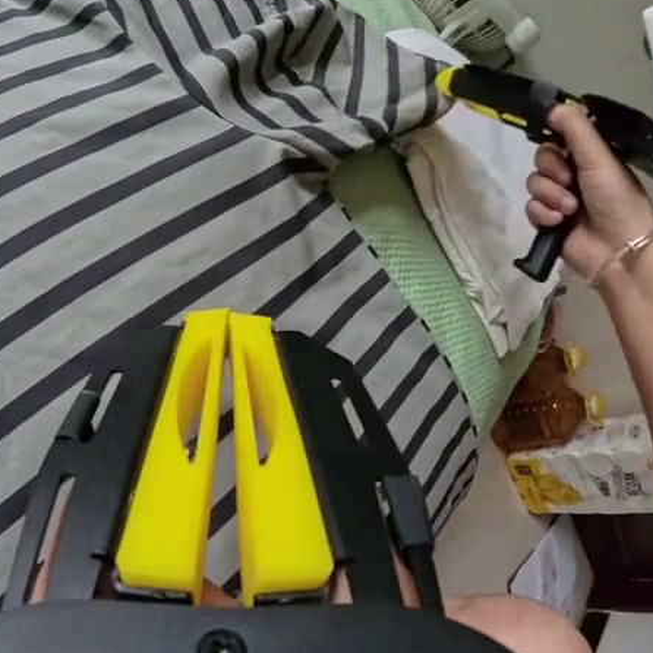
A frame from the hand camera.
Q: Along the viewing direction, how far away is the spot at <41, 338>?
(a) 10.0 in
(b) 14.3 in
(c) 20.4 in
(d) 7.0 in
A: d
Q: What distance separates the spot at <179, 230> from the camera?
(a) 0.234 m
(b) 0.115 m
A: a
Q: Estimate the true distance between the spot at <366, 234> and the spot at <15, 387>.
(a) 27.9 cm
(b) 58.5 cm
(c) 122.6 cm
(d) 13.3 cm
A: a
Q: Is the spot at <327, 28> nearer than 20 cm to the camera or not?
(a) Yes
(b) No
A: b
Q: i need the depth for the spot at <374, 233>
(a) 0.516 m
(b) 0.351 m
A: b
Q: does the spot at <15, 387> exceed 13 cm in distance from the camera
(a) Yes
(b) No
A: a
